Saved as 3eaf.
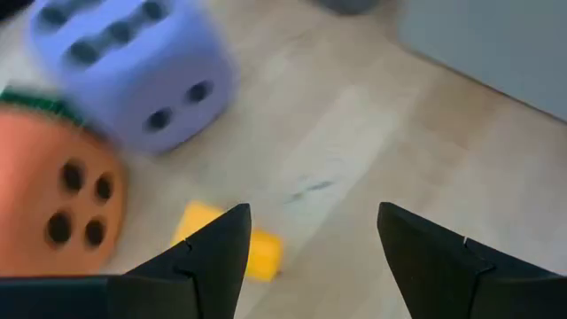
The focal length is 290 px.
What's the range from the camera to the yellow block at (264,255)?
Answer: approximately 6.4 in
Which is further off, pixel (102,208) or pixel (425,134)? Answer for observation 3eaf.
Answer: pixel (425,134)
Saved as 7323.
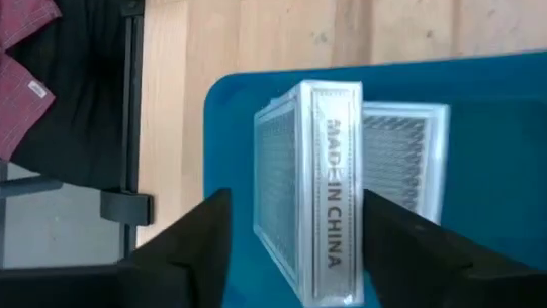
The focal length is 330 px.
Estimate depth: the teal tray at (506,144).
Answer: approximately 7.0 in
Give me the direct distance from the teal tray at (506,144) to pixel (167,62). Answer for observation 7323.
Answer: approximately 9.3 in
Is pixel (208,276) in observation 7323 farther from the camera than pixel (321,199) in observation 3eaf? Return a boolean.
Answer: false
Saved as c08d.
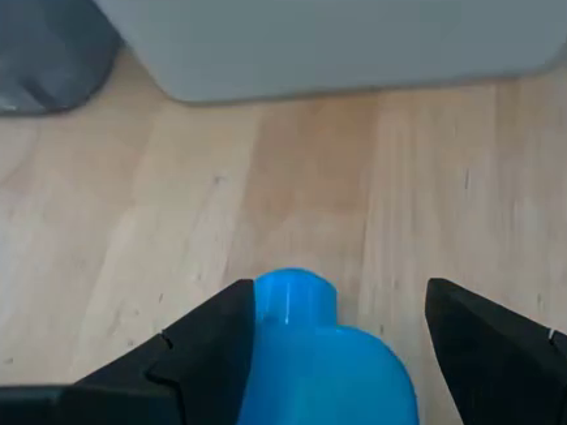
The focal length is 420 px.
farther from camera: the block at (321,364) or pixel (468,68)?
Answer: pixel (468,68)
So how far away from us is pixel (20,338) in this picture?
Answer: approximately 5.8 in
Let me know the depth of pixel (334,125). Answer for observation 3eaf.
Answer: approximately 8.3 in
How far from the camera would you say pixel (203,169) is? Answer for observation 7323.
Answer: approximately 6.6 in
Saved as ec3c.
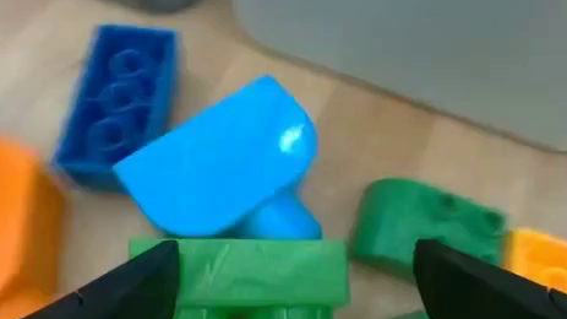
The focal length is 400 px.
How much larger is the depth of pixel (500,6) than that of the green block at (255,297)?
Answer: approximately 1.5 in
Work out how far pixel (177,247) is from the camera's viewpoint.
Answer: approximately 4.1 in
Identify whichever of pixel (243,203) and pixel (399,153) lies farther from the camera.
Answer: pixel (399,153)
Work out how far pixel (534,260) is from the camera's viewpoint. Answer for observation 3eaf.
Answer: approximately 7.1 in
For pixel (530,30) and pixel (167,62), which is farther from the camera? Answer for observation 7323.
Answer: pixel (167,62)
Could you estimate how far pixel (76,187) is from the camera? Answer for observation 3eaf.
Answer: approximately 5.8 in
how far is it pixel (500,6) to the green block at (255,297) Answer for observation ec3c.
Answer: approximately 5.0 in
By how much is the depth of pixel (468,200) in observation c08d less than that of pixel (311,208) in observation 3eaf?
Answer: 1.8 in
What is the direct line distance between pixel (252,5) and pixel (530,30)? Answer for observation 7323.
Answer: approximately 6.5 in
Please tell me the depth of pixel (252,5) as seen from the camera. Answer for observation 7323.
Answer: approximately 9.0 in
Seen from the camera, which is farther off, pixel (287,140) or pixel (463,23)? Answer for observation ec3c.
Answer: pixel (463,23)
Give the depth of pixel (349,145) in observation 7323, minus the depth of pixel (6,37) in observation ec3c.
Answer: -2.8 in
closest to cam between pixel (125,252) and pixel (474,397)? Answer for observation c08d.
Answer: pixel (474,397)
